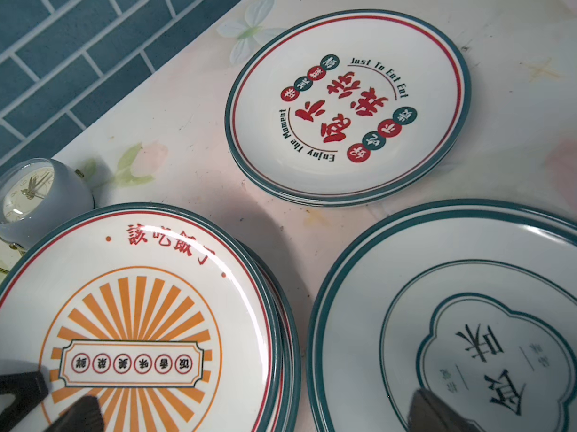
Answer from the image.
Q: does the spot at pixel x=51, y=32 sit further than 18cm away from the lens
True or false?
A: true
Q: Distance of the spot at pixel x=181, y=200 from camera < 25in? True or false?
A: true
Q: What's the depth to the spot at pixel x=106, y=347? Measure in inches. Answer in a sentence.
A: The camera sees the spot at pixel x=106, y=347 at a depth of 7.7in.
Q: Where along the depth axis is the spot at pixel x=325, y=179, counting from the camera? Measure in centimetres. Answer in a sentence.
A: In camera coordinates, the spot at pixel x=325, y=179 has a depth of 27.0cm.
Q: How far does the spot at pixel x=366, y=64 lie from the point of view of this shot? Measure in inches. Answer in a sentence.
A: The spot at pixel x=366, y=64 appears at a camera distance of 12.6in.
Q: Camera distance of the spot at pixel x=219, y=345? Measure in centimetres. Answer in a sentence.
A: The camera is separated from the spot at pixel x=219, y=345 by 19.7cm.
